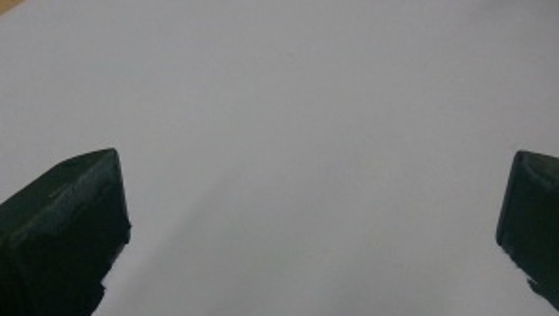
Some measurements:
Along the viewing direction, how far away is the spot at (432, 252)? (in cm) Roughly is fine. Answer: I'd say 21 cm.
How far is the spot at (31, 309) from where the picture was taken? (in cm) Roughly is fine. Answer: Estimated at 6 cm.
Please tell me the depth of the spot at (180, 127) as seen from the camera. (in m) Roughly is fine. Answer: Maybe 0.26 m.
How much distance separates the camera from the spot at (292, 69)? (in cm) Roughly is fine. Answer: I'd estimate 29 cm.
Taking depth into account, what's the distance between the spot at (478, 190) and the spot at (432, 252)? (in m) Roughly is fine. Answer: About 0.05 m apart.
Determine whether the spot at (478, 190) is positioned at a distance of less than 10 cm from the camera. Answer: no
